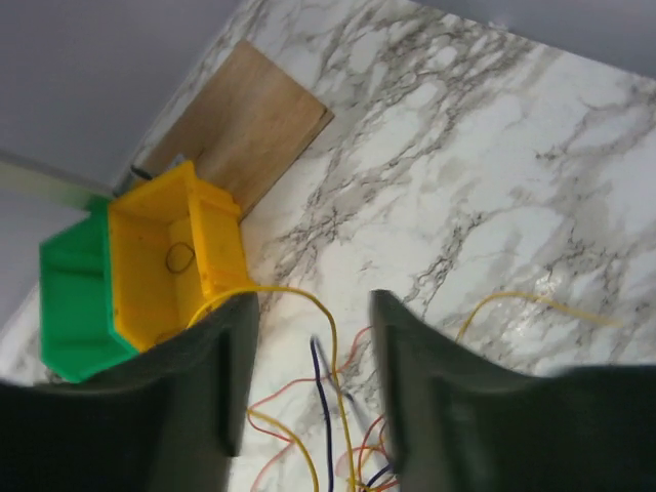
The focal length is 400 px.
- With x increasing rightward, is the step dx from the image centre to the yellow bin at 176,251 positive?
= no
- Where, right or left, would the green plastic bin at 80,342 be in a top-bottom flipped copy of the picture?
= left
